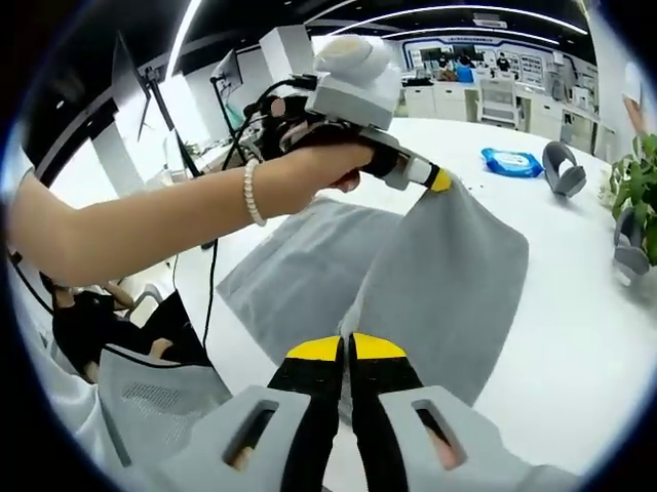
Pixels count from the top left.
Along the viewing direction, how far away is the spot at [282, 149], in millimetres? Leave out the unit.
167

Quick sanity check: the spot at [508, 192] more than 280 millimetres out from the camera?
Yes

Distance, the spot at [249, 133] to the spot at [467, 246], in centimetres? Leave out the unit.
247

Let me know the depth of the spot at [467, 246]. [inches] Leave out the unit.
9

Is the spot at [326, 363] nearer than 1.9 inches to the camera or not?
No

